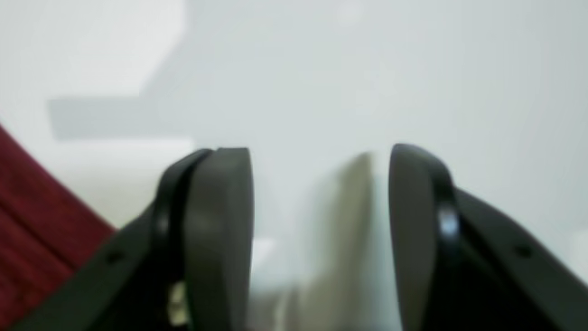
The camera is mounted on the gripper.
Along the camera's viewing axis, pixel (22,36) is 12.3 centimeters out.
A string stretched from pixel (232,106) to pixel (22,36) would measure 5.2 centimeters.
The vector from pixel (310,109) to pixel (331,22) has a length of 2.3 centimeters.
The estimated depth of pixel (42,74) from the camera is 12.7 centimeters.
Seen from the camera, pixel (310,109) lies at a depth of 13.3 centimeters.
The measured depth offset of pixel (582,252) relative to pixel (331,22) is 3.1 centimeters.
